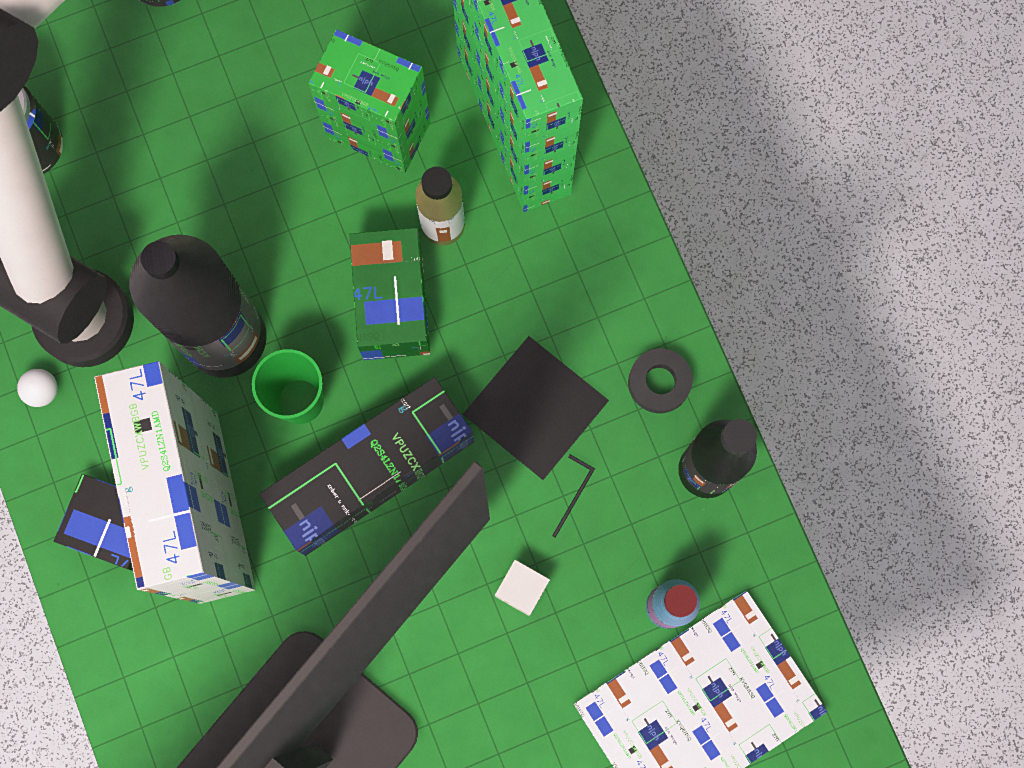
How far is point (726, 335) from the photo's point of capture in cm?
228.4

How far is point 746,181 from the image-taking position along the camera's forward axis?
2329 mm

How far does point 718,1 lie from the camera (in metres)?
2.385

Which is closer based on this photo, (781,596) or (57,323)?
(57,323)

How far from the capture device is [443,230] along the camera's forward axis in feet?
5.141

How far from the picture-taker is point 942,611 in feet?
7.240

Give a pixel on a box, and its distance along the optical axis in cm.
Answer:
(522,93), 135.9 cm

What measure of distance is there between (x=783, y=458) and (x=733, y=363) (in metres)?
0.160

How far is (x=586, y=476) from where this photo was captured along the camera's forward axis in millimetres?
1573

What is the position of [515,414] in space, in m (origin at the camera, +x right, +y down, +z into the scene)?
(0.004, 0.032, 1.585)

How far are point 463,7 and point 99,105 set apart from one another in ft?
1.454

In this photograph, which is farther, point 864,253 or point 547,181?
point 864,253

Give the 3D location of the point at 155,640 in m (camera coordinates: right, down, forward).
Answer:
(-0.364, 0.262, 1.543)

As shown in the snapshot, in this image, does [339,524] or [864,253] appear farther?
[864,253]

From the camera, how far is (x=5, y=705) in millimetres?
2180

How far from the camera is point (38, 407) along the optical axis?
5.210ft

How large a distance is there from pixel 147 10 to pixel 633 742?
3.105ft

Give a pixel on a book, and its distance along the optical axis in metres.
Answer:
(704, 697), 1.520 metres

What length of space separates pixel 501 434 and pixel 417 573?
14.78 inches
